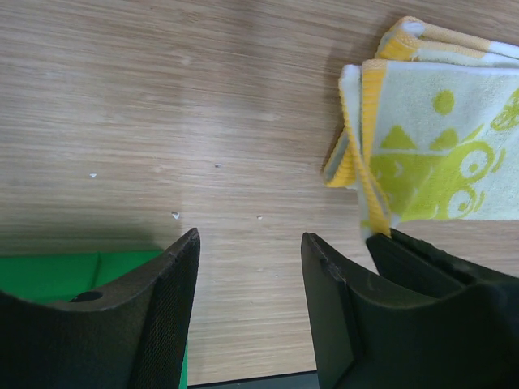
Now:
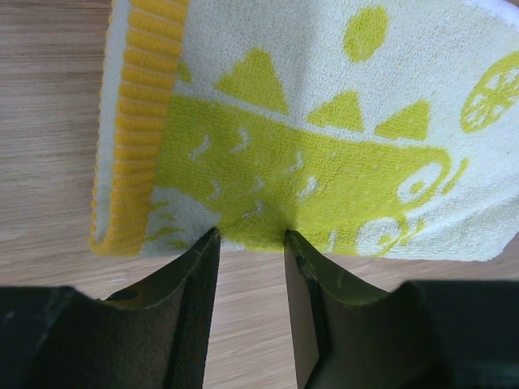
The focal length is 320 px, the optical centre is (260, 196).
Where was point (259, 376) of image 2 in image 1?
hidden
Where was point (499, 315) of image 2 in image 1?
on the gripper
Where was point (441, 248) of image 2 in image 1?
[491, 200]
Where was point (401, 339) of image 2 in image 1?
on the gripper
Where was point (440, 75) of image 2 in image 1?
out of view
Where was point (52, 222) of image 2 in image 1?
[295, 115]
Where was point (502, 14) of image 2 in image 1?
out of view
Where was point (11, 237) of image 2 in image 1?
[272, 119]
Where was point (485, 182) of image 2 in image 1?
out of view
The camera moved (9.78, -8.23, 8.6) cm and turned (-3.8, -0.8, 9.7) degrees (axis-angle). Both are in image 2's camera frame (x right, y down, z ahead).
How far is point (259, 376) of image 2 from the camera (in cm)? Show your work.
Same point in image 1: hidden, so can't triangulate
Depth ≈ 25.9 cm
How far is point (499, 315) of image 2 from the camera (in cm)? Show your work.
Same point in image 1: it moves with the camera, so can't triangulate
Depth ≈ 3.2 cm
